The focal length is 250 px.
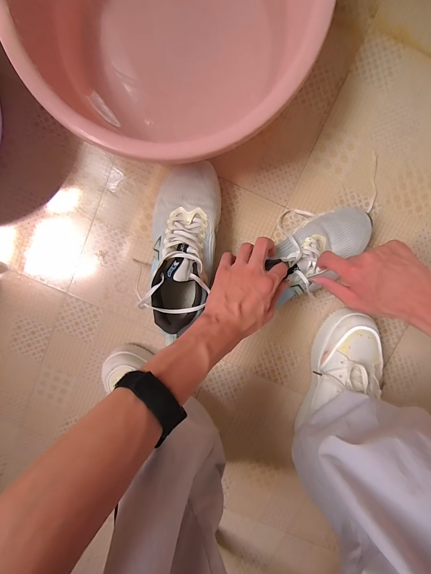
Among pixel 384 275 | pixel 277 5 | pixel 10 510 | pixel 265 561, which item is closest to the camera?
pixel 10 510

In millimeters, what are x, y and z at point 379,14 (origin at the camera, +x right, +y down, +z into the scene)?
(248, -414, 380)

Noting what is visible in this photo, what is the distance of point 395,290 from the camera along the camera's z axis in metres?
0.29

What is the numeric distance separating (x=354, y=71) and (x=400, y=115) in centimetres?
10.1

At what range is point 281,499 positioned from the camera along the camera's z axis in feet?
1.69

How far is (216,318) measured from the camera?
31.1cm

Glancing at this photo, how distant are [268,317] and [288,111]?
33.2 centimetres

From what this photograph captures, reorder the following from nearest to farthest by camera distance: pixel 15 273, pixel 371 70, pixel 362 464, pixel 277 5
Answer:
pixel 362 464
pixel 277 5
pixel 371 70
pixel 15 273

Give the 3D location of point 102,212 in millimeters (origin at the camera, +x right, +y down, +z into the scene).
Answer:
(-197, -131, 438)

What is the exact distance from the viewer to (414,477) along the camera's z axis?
21.8cm

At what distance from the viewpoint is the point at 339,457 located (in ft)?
0.88

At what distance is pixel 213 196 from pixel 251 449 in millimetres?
484

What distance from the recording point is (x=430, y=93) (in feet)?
1.29

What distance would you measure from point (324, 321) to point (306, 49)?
1.260ft

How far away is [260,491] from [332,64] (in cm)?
78.1

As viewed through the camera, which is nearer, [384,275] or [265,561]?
[384,275]

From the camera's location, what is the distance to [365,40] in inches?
15.28

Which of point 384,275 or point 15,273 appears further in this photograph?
point 15,273

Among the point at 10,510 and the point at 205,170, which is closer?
the point at 10,510

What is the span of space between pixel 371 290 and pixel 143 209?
368 millimetres

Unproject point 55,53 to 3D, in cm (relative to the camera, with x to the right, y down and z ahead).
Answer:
(-20.5, -30.0, 32.2)

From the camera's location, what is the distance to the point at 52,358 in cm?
47.7

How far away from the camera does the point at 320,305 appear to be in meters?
0.46
